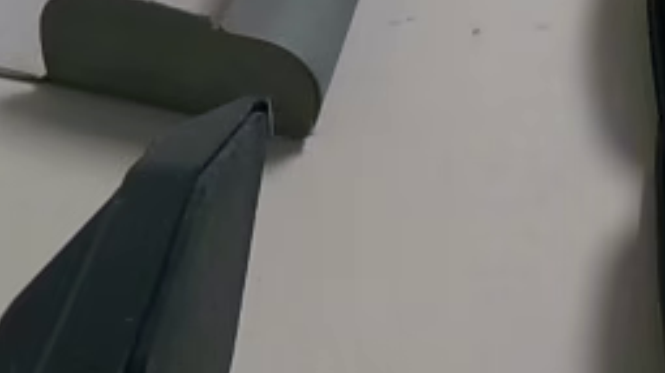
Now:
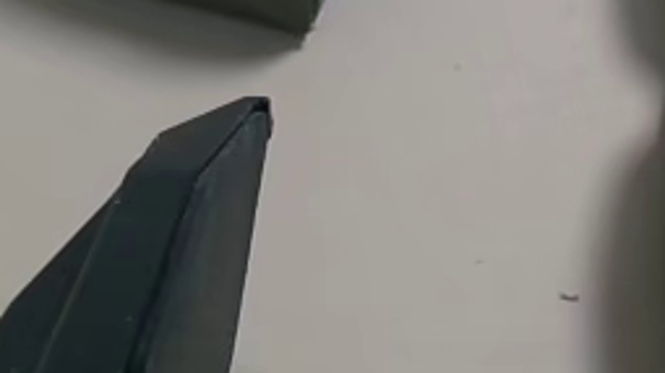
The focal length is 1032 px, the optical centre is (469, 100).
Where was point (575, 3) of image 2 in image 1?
[554, 97]
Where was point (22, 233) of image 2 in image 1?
hidden
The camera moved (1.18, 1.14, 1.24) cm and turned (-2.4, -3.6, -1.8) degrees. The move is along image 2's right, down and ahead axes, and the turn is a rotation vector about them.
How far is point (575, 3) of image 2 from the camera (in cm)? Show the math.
Match in image 1: (554, 97)
Lens distortion: small
Without the rotation = (554, 97) rotated by (2.4, 3.6, 1.8) degrees = (621, 57)
Parallax in y = 57 - 3 = 54 px
Pixels from centre = 57 - 100 = -43 px
Depth = (focal length * move down - pixels from centre * move ahead) / parallax = (1032 * 1.14 - (-43) * 1.24) / 54 = (1176.48 - (-53.32)) / 54 = 1229.8 / 54 = 22.8 cm
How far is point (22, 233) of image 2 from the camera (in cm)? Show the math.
Match in image 1: hidden, so can't triangulate
Estimated depth ~ 17.3 cm
